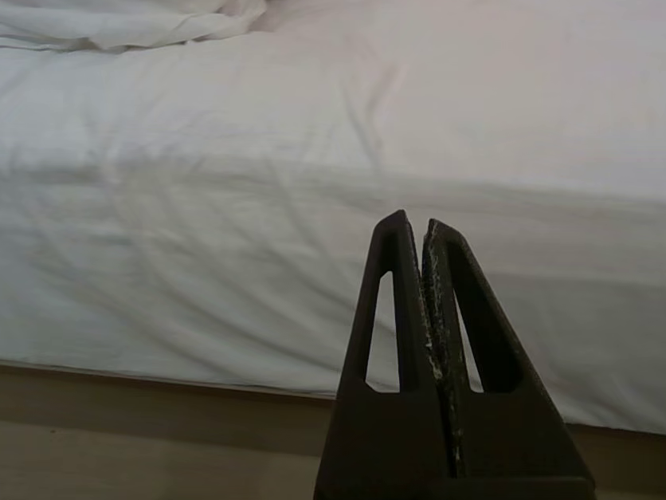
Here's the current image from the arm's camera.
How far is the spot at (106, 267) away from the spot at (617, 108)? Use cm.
~41.2 cm
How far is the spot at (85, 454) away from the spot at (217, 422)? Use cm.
~20.8 cm
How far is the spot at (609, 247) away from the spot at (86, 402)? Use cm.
~84.9 cm
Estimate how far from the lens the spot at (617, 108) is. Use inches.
~13.7 in
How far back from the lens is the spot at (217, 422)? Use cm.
~81.8 cm
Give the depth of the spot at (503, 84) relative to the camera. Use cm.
~38.4 cm
